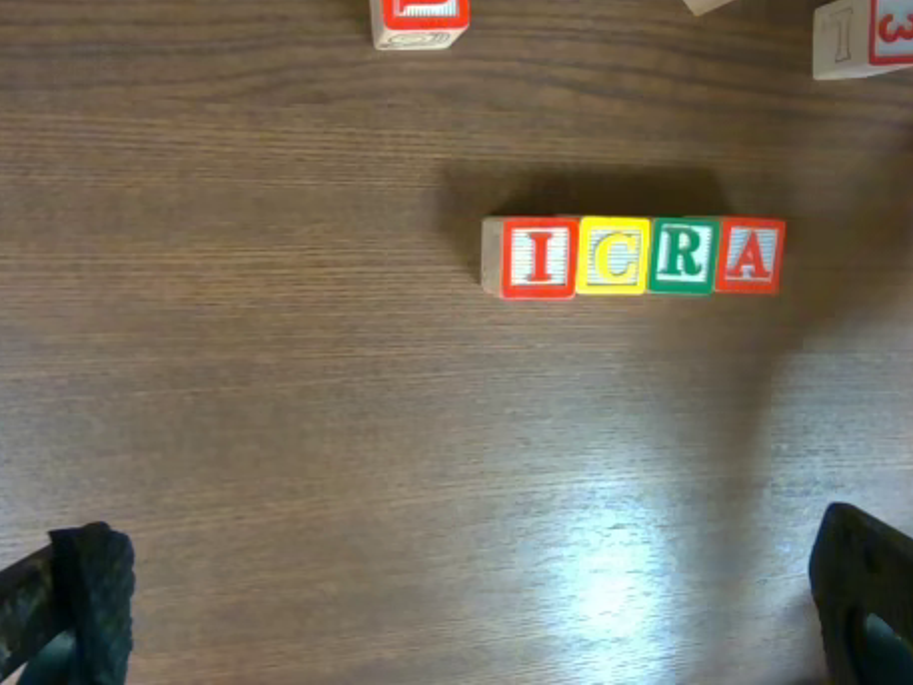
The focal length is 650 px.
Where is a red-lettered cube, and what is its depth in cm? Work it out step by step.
Pixel: (752, 252)
Edge pixels: (747, 293), (754, 218)
Apparent size = sqrt((754 - 747)^2 + (293 - 218)^2) = 75 px
Physical size: about 3.1 cm
Distance = focal length * physical size / apparent size = 650 * 3.1 / 75 = 26.9 cm
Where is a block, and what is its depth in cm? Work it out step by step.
Pixel: (418, 14)
Edge pixels: (372, 7), (468, 7)
Apparent size = 468 - 372 = 96 px
Physical size: about 3.3 cm
Distance = focal length * physical size / apparent size = 650 * 3.3 / 96 = 22.3 cm
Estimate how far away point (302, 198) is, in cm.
25.2
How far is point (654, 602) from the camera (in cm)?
32.5
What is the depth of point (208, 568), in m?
0.271
